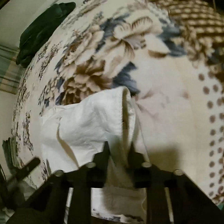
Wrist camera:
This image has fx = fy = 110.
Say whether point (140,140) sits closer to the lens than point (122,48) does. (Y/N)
Y
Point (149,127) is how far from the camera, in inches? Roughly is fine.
around 6 in
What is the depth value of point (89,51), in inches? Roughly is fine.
around 10 in
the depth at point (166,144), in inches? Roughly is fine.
around 5 in
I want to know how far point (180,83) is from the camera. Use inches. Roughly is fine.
around 5 in
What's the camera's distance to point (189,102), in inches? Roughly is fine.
around 5 in
